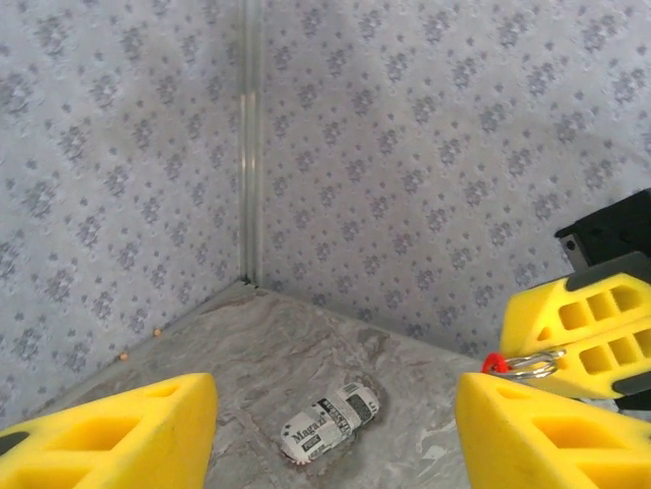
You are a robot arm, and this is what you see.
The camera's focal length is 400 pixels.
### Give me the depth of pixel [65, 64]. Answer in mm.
Estimated at 509 mm.

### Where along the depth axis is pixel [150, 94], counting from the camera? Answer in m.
The camera is 0.632 m from pixel [150, 94].

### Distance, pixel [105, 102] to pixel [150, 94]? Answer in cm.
Straight line: 8.0 cm.

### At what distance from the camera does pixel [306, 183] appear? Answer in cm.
It's roughly 85.5 cm from the lens.

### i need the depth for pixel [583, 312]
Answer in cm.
About 16.4 cm from the camera.

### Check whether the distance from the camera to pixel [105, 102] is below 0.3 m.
no

